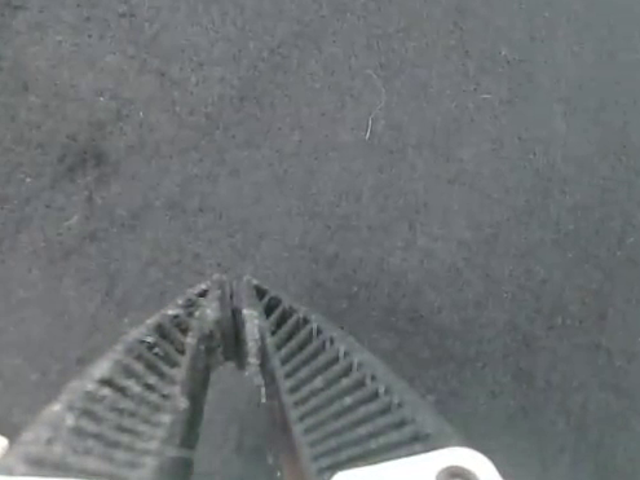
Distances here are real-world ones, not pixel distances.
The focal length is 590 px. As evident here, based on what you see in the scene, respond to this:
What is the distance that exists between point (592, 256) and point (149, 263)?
12.9 cm

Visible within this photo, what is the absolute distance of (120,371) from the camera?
0.313 ft

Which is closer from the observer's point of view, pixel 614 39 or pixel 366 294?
pixel 366 294

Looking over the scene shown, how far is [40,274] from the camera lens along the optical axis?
0.487 feet

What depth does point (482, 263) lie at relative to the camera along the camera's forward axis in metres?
0.174

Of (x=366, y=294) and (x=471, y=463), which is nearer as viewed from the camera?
(x=471, y=463)

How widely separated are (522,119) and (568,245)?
40 mm

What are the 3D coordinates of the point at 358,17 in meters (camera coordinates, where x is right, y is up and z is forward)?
(0.012, 0.068, 0.179)

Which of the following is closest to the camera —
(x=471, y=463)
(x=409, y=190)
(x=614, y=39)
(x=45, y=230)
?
(x=471, y=463)

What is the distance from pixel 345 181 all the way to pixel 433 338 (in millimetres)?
50

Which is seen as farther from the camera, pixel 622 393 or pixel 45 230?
pixel 622 393

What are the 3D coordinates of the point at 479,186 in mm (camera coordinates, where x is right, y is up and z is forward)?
(47, 16, 178)

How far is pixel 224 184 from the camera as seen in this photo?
0.532ft

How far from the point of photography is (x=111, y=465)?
3.13 inches

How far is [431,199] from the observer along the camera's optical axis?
174 millimetres

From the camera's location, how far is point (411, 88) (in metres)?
0.179

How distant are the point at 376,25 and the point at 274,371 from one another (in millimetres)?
121

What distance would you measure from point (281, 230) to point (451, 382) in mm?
63

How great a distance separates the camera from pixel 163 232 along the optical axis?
0.157m

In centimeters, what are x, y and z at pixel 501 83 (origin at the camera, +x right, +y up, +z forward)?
(5.6, 4.9, 18.5)

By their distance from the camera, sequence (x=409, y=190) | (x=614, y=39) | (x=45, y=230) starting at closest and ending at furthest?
(x=45, y=230), (x=409, y=190), (x=614, y=39)

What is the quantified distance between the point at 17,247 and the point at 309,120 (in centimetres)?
8.7

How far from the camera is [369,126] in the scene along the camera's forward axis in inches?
6.84
